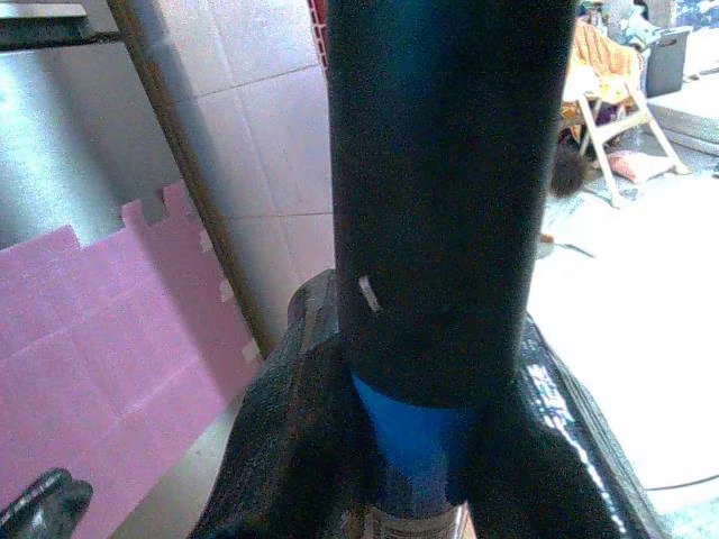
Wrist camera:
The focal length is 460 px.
Measured from the camera, the surface at [224, 354] is 86.6 cm away.
From where the picture was taken, the surface at [173, 430] is about 75.6 cm away.
The camera is separated from the surface at [134, 394] by 70.1 cm.
As the crow flies, the surface at [138, 80] to the surface at [58, 73] is 13.2 cm.
Between the surface at [75, 407] and the surface at [163, 318], the greater distance from the camera belongs to the surface at [163, 318].
The camera sees the surface at [58, 73] at a depth of 65.1 cm.
The picture puts the surface at [138, 80] at a depth of 76.5 cm.
